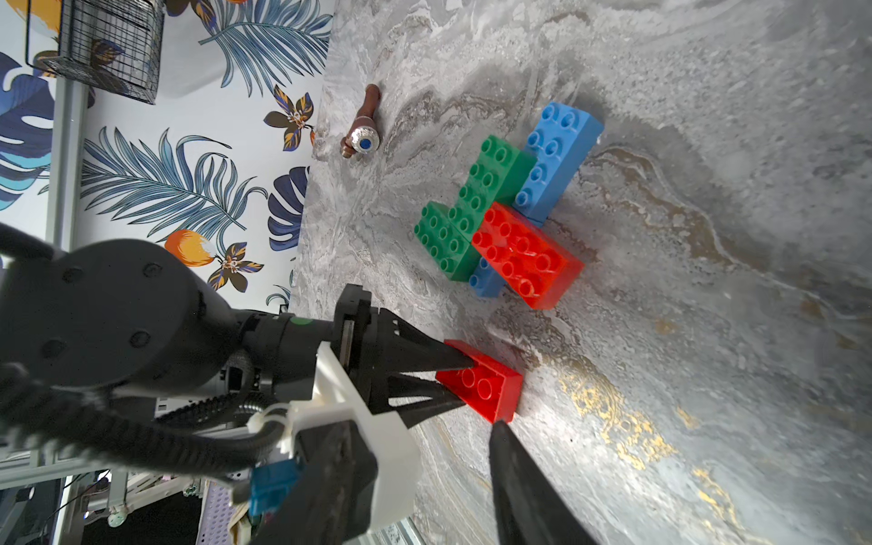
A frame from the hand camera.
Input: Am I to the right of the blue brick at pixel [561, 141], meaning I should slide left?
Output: No
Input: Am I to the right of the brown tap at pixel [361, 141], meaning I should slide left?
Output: Yes
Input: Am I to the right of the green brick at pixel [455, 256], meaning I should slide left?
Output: No
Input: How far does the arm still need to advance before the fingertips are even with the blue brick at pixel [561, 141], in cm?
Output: Approximately 13.8 centimetres
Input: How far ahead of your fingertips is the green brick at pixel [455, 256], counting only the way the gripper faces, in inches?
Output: Approximately 5.7 inches
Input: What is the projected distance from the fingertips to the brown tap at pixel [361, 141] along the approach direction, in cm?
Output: Approximately 37.2 centimetres
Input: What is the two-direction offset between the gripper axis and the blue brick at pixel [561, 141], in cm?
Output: 8.3 centimetres to the right; 6.9 centimetres up
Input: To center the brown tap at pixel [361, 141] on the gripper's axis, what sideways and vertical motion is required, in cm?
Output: 8.6 centimetres to the left; 4.6 centimetres up
